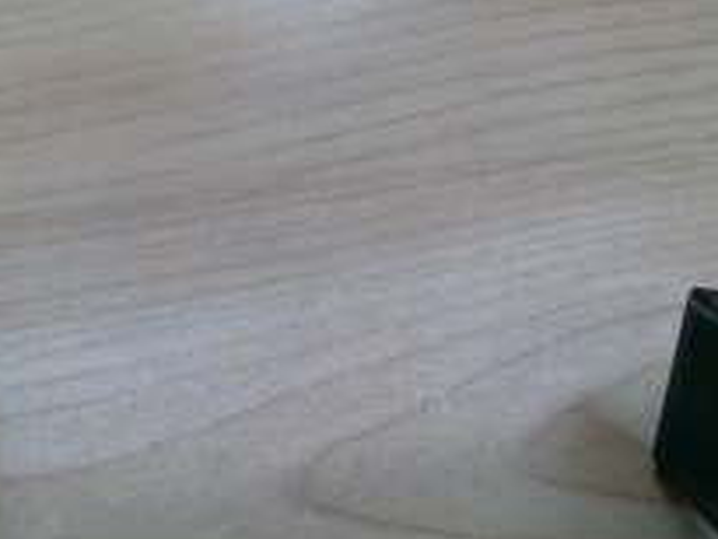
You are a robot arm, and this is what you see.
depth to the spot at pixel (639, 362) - 12 cm.
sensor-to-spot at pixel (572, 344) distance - 12 cm.
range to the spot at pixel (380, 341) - 11 cm.
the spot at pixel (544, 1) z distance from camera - 15 cm.
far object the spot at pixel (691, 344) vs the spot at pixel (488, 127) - The spot at pixel (488, 127).
